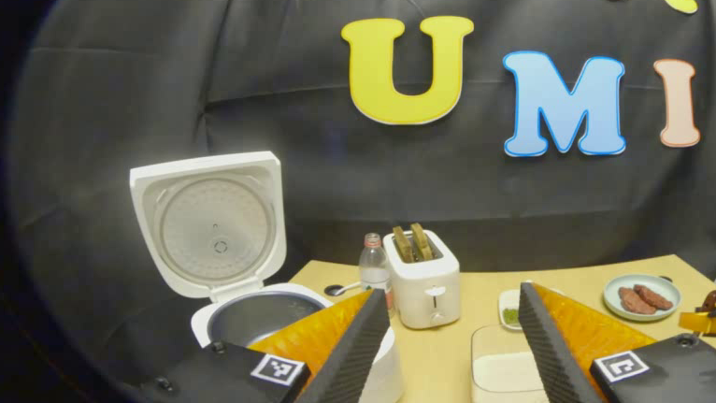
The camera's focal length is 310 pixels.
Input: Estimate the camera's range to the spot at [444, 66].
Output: It's roughly 26.8 inches from the lens.
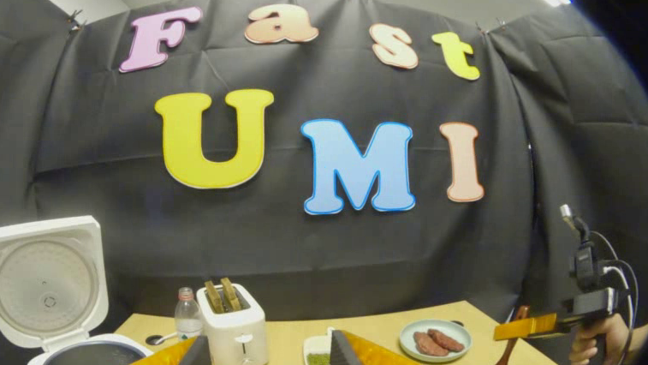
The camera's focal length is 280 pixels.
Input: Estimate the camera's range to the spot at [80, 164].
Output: It's roughly 24.8 inches from the lens.
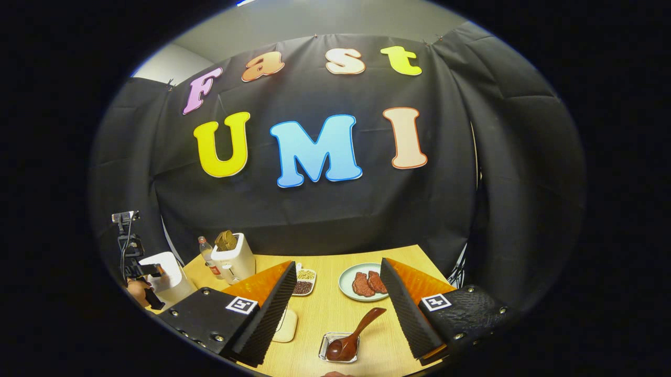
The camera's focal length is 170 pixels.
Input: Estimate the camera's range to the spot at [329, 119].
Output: It's roughly 23.6 inches from the lens.
